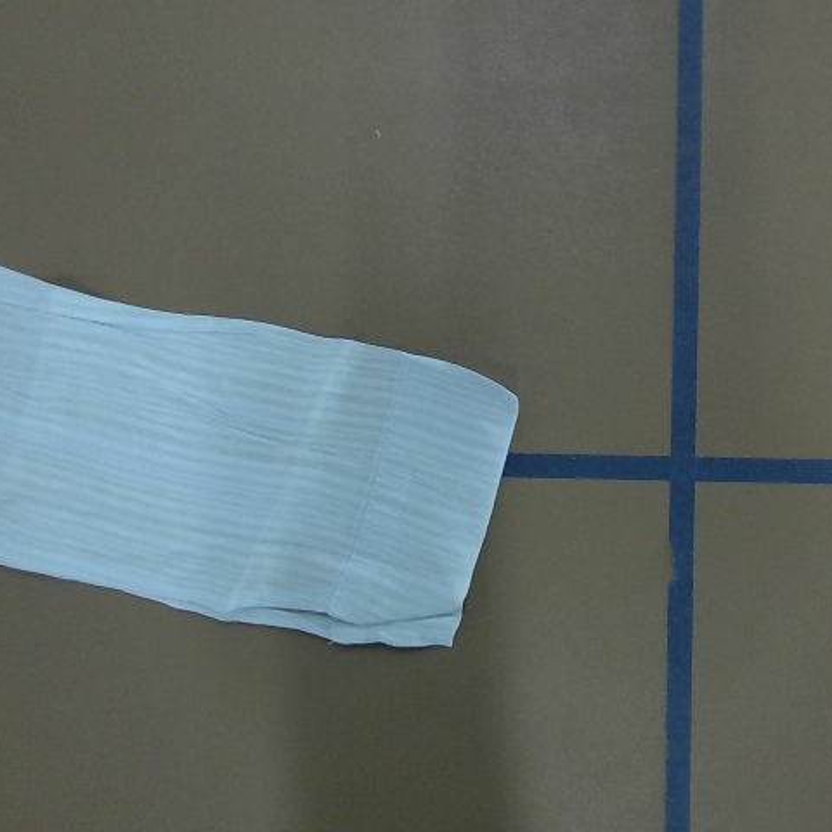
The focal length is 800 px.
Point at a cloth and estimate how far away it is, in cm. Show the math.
Location: (227, 468)
Opposite edges: (163, 602), (229, 320)
Span in the image = sqrt((229 - 163)^2 + (602 - 320)^2) = 290 px
Actual span: about 12.1 cm
Depth = focal length * actual span / span in the image = 800 * 12.1 / 290 = 33.4 cm
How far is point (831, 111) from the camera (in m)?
0.330
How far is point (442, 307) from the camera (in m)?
0.334
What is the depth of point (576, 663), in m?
0.324
